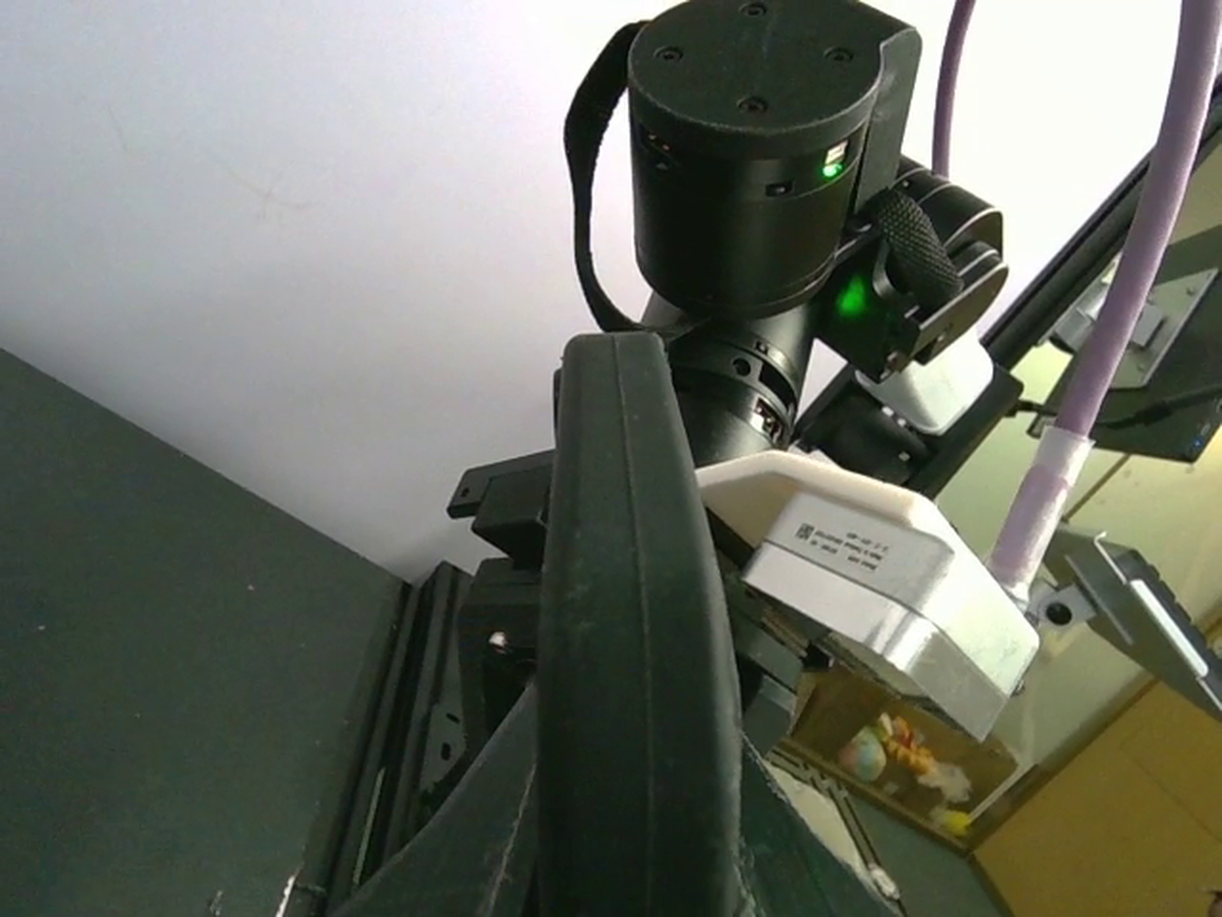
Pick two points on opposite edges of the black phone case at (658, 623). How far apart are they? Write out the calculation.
Actual span ~ 1.5 cm
Opposite edges: (541, 623), (726, 623)
Span in the image = 726 - 541 = 185 px
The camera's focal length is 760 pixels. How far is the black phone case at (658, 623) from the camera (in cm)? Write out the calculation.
Distance from the camera = focal length * actual span / span in the image = 760 * 1.5 / 185 = 6.2 cm
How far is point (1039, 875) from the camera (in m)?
2.84
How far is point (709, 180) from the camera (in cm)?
17.5
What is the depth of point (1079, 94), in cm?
63.6
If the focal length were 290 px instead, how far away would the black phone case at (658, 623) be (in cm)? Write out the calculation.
Distance from the camera = focal length * actual span / span in the image = 290 * 1.5 / 185 = 2.4 cm
